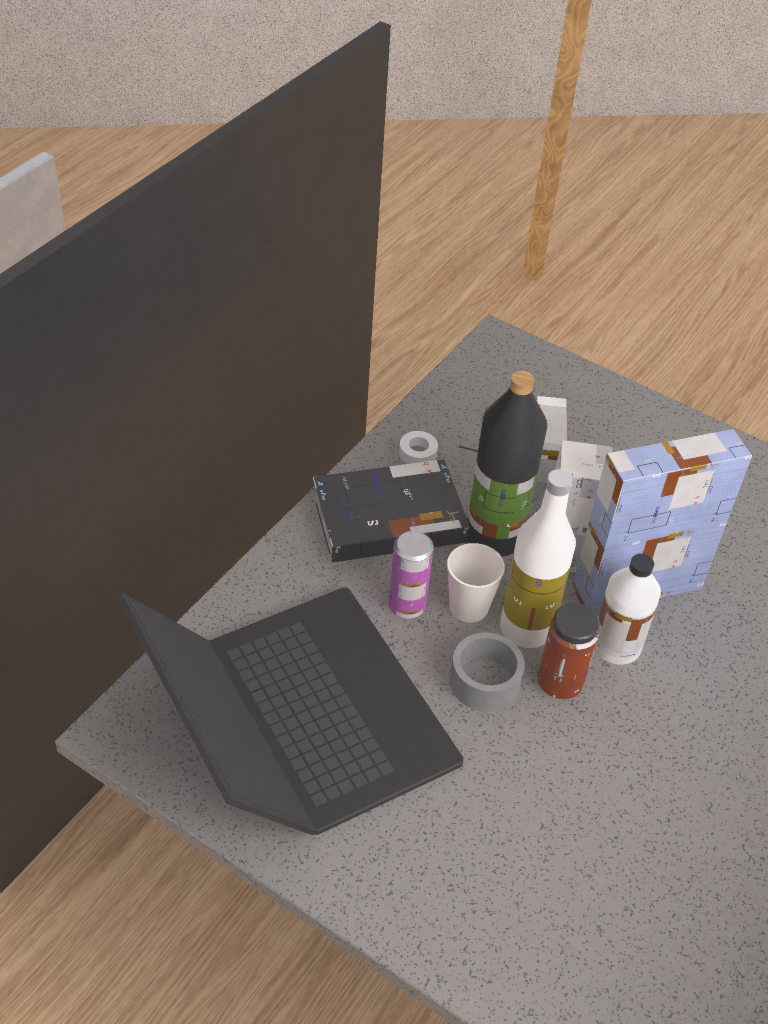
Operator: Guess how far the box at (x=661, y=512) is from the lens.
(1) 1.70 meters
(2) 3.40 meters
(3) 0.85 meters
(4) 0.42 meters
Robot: (1)
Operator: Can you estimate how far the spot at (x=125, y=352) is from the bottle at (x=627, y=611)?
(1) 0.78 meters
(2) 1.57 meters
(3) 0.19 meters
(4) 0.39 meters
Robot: (1)
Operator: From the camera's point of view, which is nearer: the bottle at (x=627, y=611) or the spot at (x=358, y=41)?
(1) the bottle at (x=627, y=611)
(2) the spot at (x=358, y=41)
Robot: (1)
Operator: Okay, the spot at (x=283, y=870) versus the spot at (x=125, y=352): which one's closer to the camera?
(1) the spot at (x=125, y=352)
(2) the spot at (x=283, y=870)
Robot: (2)
